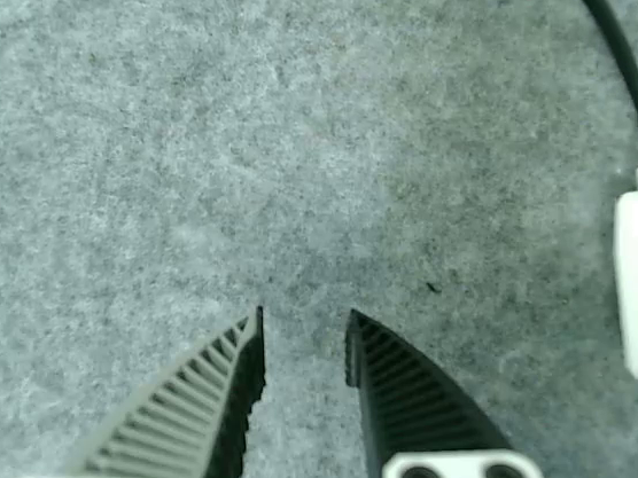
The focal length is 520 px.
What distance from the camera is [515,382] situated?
149mm

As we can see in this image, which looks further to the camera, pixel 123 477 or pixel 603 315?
pixel 603 315

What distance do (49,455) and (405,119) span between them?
139 millimetres

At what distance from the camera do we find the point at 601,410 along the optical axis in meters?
0.150

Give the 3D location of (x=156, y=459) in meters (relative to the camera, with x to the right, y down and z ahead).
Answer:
(-0.025, 0.034, 0.081)

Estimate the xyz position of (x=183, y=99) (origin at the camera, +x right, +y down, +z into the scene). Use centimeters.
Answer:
(-3.9, -4.1, 15.1)

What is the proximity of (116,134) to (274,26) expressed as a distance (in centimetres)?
5.6

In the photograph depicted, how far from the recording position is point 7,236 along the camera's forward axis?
149mm

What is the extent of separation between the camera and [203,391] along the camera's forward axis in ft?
0.317

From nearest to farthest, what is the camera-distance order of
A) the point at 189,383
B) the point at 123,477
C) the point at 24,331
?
the point at 123,477 → the point at 189,383 → the point at 24,331

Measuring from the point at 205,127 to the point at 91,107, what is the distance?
0.033 m

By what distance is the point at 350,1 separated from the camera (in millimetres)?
153

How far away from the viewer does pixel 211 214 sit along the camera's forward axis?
0.492 ft

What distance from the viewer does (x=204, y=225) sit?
0.150 m

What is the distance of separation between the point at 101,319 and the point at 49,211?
0.112 feet

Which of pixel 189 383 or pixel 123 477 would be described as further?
pixel 189 383

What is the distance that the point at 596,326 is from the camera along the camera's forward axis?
0.151 metres
